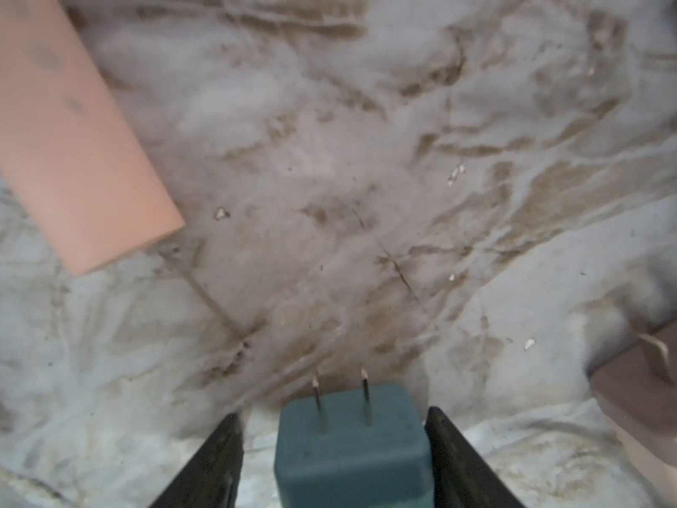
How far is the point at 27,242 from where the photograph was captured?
0.072 m

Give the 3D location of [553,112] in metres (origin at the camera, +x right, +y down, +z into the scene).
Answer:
(0.055, -0.034, 0.076)

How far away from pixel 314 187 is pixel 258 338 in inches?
1.76

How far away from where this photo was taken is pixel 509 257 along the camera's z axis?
0.085 m

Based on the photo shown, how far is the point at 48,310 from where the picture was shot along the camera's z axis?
0.077 meters

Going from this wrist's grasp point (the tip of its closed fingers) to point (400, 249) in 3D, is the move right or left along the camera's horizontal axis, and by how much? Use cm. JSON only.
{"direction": "right", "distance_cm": 2.0}

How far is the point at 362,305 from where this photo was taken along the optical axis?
85mm

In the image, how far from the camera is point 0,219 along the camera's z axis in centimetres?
7.0

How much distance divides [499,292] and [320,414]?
6.4 centimetres

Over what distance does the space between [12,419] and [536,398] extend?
0.563 ft

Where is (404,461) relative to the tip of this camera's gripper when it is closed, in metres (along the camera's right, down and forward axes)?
(0.019, -0.006, -0.025)

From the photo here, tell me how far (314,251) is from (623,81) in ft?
0.290

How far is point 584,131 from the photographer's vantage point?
3.08 inches

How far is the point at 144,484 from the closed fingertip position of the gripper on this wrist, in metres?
0.068

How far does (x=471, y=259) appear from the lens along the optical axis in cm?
8.4

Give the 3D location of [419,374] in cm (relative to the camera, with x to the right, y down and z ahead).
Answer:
(2.6, 3.7, 9.3)

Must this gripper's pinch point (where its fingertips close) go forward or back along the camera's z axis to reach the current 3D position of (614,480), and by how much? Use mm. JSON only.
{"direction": "forward", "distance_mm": 19}

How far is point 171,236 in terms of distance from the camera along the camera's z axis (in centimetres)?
7.5

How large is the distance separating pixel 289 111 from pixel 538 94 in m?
0.063

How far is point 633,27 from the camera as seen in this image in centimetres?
7.3

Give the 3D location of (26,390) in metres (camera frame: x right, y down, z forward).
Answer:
(-0.095, 0.039, 0.082)
